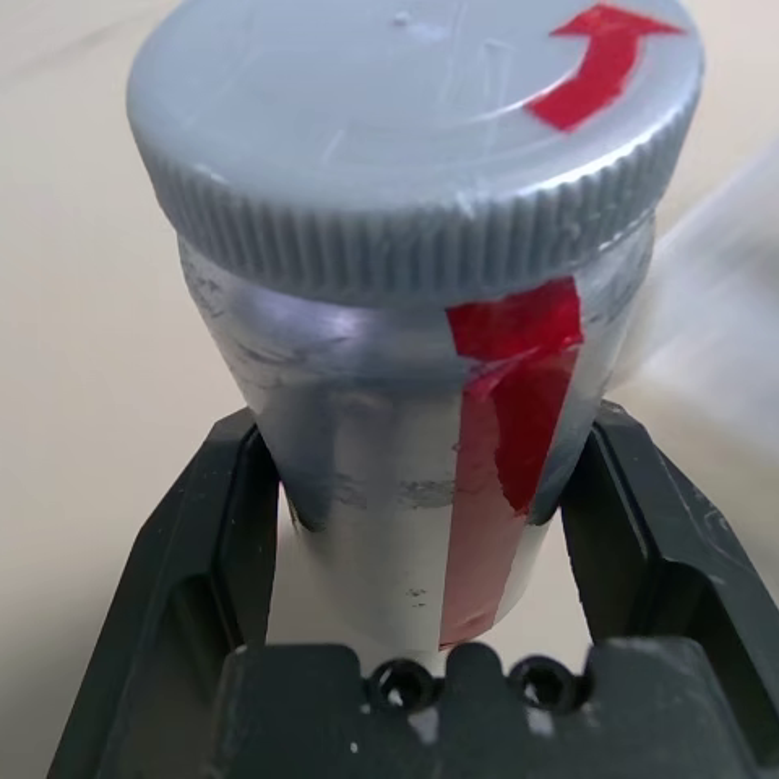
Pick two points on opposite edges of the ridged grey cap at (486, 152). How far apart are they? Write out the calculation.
True size ~ 4.4 cm
Edges: (142, 152), (677, 152)
Size in the image = 677 - 142 = 535 px
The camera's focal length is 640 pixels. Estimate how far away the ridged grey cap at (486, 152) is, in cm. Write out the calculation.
Depth = focal length * true size / size in the image = 640 * 4.4 / 535 = 5.3 cm
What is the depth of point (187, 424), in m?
0.21
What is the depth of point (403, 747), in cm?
5.4
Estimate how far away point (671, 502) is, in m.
0.09
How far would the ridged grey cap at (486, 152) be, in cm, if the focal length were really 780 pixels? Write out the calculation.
Depth = focal length * true size / size in the image = 780 * 4.4 / 535 = 6.4 cm
